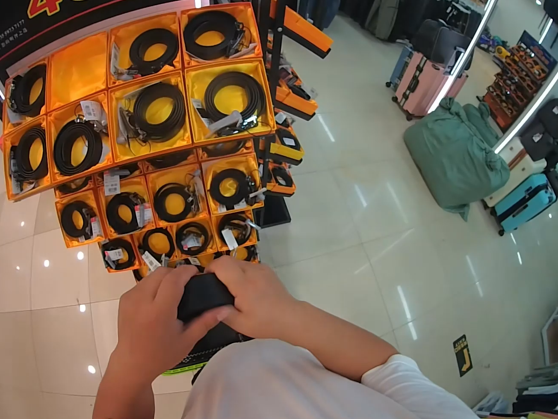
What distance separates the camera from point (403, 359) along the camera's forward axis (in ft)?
0.981

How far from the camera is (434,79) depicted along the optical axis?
183.9 cm

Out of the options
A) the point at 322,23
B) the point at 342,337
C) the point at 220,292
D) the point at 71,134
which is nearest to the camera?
the point at 220,292

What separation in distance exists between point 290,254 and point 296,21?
122.5 centimetres

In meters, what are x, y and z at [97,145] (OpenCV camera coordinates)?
(-0.347, -0.128, 0.405)

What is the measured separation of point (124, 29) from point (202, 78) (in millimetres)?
219

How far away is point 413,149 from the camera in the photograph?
1929 mm

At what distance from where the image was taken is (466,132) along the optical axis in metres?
1.686

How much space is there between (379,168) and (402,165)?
0.761 ft

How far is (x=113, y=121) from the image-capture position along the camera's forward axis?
0.393 meters

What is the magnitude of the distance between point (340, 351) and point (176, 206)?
604 millimetres

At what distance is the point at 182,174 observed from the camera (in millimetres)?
665

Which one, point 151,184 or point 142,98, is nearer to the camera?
point 142,98

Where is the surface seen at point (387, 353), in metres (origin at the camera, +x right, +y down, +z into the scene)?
(0.160, 0.206, 0.316)

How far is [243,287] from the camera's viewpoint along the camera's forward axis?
0.263 m

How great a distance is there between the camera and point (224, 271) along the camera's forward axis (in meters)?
0.267

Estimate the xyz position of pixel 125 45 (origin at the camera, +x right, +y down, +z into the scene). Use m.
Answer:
(-0.316, -0.349, 0.399)

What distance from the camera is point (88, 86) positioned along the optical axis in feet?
1.308

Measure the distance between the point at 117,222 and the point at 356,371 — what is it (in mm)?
684

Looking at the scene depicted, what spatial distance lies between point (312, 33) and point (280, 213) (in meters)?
1.148

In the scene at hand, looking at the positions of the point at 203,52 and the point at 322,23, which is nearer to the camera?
the point at 203,52

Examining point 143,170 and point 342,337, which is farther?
point 143,170

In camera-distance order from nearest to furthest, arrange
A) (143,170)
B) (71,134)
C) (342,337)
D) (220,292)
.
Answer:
(220,292) < (342,337) < (71,134) < (143,170)
